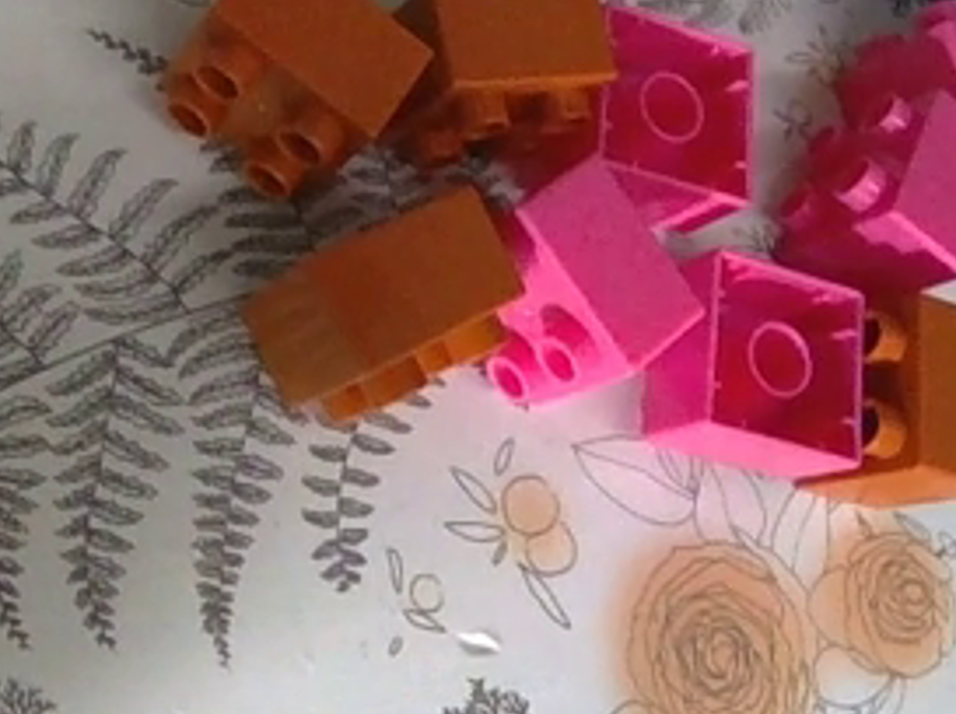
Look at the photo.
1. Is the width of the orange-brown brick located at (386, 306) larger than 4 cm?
no
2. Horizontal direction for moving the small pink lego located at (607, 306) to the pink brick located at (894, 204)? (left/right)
right
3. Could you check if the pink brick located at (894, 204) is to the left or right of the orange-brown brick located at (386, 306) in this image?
right
